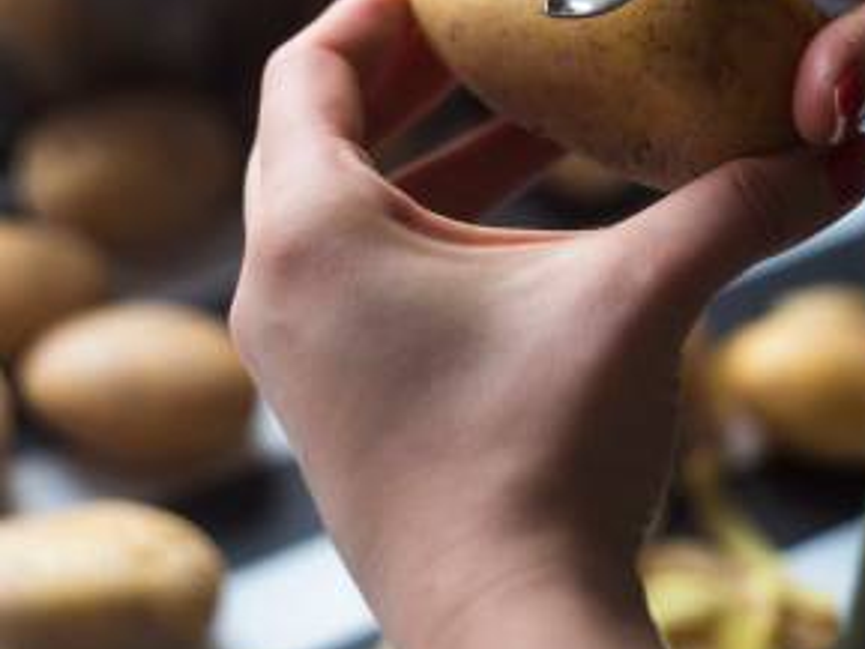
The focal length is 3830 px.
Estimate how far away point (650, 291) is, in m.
0.800
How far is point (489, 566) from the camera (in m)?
0.769
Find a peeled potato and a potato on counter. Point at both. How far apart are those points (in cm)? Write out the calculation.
Peeled potato: at (621, 58), depth ≈ 86.5 cm
Potato on counter: at (139, 387), depth ≈ 111.4 cm
Offset across the image ≈ 17.2 cm
Depth offset = 111.4 − 86.5 = 24.9 cm
Total distance = √(offset across the image² + depth offset²) = √(17.2² + 24.9²) = 30.3 cm
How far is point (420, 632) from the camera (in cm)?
77.3
